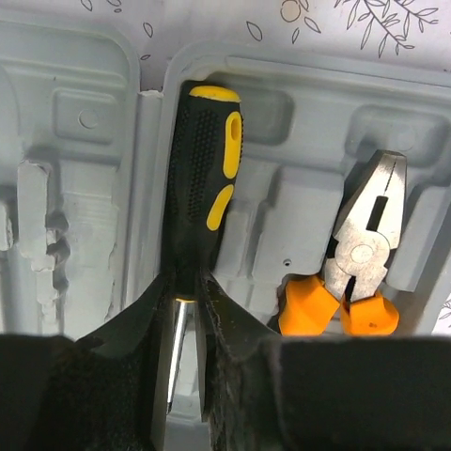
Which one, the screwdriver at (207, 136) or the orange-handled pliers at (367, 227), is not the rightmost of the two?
the screwdriver

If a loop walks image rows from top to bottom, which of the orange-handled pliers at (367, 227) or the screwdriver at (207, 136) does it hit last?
the orange-handled pliers

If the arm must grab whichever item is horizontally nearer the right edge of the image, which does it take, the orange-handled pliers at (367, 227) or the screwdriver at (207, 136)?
the orange-handled pliers

